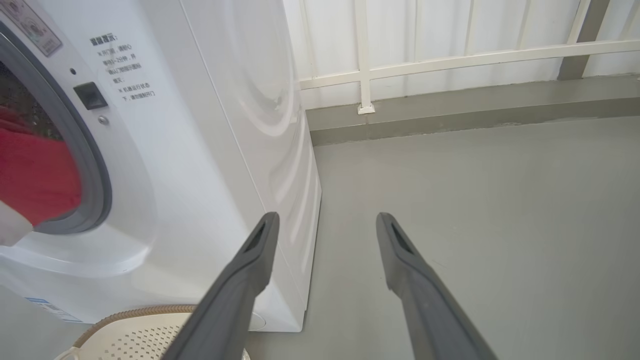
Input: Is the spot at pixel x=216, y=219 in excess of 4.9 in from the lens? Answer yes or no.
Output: yes
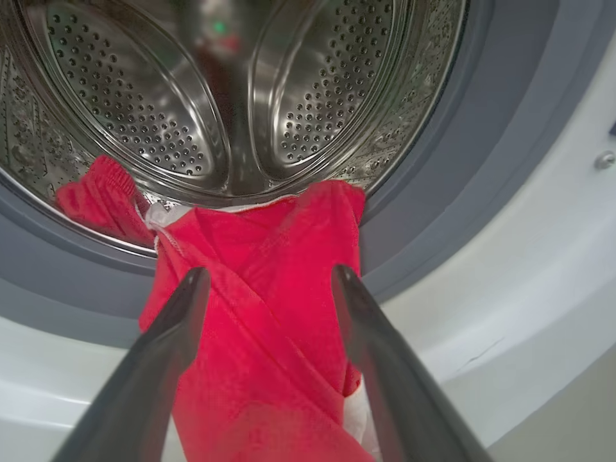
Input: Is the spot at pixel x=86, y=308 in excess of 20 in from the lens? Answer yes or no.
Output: no
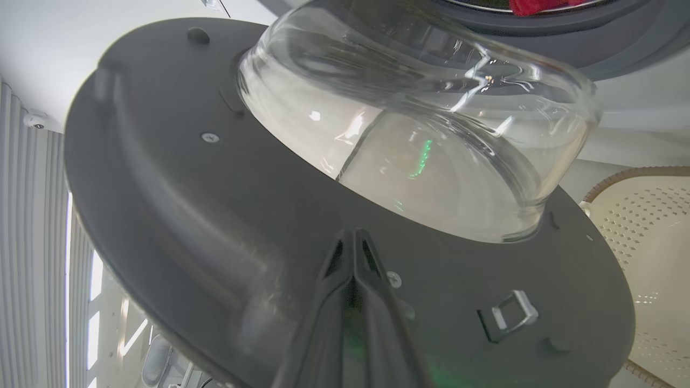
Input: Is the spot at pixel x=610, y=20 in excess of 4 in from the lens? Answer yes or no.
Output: yes
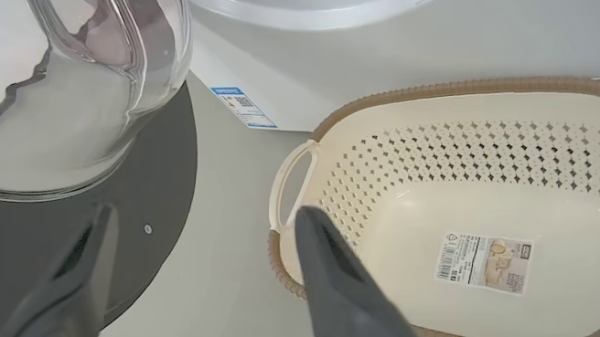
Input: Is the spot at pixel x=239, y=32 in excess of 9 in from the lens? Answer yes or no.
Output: yes
